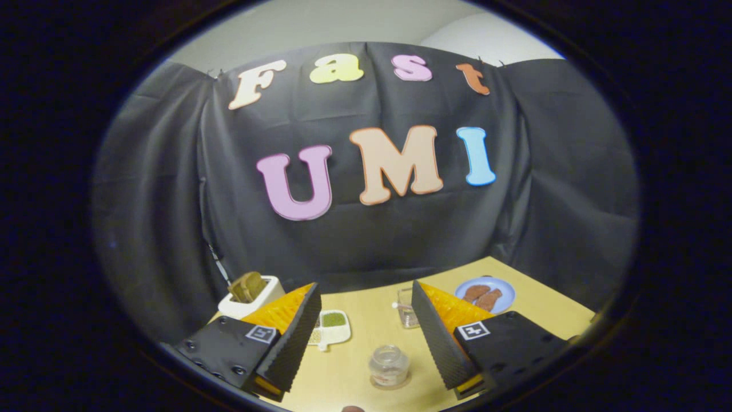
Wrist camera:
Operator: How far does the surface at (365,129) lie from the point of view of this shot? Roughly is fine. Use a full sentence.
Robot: The camera is separated from the surface at (365,129) by 66 centimeters.
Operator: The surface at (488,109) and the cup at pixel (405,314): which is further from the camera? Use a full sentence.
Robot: Comparing the cup at pixel (405,314) and the surface at (488,109), the more distant object is the surface at (488,109).
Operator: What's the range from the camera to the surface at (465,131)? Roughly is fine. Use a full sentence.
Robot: The depth at the surface at (465,131) is 71 centimeters.
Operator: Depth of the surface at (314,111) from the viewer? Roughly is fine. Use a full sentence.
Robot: The range from the camera to the surface at (314,111) is 62 centimeters.
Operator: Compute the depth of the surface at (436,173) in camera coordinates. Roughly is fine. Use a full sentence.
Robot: The surface at (436,173) appears at a camera distance of 72 centimeters.
